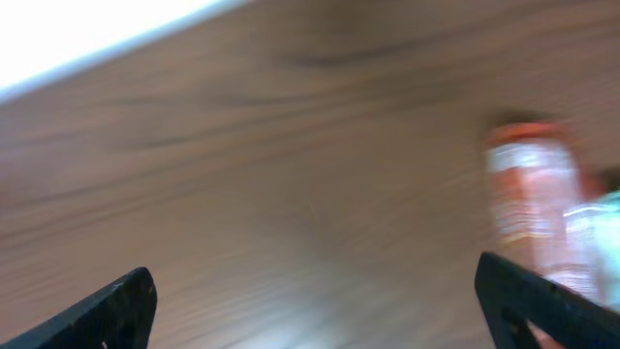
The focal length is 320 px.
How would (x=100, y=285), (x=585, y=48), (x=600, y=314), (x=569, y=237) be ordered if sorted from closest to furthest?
(x=600, y=314) < (x=569, y=237) < (x=585, y=48) < (x=100, y=285)

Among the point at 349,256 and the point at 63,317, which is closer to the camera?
the point at 63,317

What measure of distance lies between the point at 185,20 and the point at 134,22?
46 mm

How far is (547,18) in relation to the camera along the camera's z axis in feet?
0.89

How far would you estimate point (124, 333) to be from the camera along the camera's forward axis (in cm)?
8.0

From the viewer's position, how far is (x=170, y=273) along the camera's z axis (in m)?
0.29

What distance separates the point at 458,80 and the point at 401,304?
0.663 feet

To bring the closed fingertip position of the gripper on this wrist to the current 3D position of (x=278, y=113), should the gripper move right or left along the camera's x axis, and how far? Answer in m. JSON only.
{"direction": "left", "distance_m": 0.027}

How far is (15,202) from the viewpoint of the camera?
0.32 metres

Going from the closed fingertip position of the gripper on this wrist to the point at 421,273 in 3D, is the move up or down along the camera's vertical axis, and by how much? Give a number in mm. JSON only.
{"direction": "down", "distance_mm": 52}

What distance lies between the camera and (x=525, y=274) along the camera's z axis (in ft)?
0.25

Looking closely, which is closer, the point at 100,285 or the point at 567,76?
the point at 567,76

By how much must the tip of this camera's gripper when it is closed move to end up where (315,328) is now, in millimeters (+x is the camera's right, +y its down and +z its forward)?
(7, 102, 181)

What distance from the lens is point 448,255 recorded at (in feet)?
0.88

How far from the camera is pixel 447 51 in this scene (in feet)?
0.92

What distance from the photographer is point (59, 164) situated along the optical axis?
31.7 centimetres

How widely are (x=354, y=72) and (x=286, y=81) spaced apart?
0.06 metres

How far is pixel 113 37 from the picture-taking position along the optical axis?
0.965ft

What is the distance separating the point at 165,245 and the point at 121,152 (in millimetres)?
103

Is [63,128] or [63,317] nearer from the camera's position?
[63,317]

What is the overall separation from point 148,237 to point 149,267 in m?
0.03

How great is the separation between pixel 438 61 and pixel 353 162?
0.12m

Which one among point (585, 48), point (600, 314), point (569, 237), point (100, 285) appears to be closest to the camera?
point (600, 314)

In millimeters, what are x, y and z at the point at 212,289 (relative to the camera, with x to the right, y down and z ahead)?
(-88, 107, 290)

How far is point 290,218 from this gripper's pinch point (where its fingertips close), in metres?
0.19

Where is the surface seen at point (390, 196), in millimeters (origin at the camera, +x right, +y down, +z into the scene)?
(74, 20, 277)

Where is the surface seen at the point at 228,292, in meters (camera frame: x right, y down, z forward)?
(-0.073, 0.109, 0.288)
